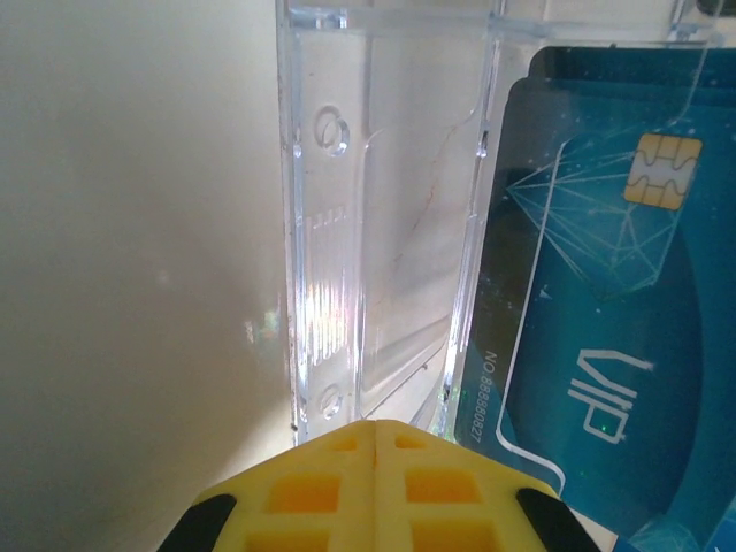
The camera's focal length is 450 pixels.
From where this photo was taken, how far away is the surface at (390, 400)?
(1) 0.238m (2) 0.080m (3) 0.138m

3

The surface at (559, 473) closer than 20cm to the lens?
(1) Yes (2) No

1

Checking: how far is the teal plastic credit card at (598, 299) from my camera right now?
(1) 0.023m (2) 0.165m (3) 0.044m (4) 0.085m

4

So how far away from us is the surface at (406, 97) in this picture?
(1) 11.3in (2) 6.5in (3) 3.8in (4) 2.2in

3

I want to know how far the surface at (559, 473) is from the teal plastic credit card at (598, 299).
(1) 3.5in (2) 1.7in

2

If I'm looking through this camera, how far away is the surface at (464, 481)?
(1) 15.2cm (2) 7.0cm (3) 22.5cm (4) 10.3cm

2

